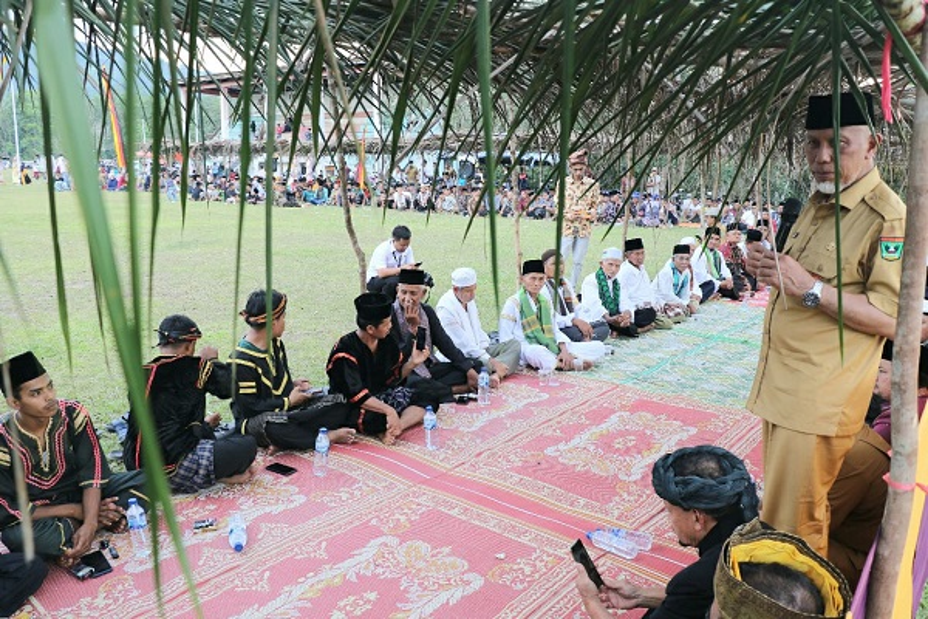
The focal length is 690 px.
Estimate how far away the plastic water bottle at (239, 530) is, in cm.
253.1
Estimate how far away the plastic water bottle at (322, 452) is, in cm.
327.1
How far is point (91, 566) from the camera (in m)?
2.41
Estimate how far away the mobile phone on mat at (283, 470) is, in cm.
321.7
